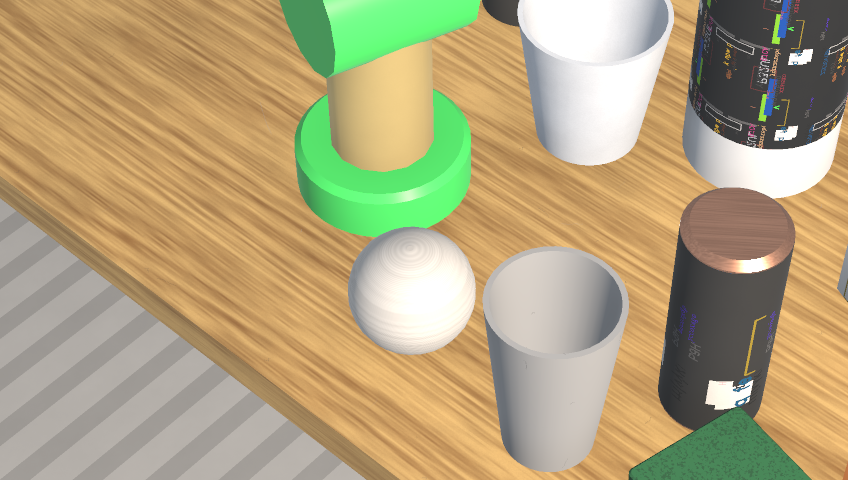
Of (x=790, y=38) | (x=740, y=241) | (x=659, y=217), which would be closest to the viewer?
(x=740, y=241)

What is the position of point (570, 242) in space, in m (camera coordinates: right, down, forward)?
(0.082, 0.001, 0.993)

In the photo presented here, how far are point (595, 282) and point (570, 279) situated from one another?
0.54 inches

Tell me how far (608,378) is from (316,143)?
0.243 meters

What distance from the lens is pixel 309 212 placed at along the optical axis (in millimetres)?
1011

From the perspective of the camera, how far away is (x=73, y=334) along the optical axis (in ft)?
6.257

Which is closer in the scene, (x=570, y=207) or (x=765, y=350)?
(x=765, y=350)

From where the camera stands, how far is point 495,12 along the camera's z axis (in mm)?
1112

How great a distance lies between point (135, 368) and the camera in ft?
6.153

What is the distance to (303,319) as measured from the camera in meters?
0.960

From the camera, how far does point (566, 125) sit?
1.005 m

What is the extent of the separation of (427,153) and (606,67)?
111 mm

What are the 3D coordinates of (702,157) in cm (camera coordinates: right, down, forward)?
(15.8, -4.7, 101.4)

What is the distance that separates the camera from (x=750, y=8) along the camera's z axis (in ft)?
3.003

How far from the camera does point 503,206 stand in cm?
101.1

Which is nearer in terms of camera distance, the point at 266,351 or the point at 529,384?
the point at 529,384

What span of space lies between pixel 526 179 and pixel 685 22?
169mm
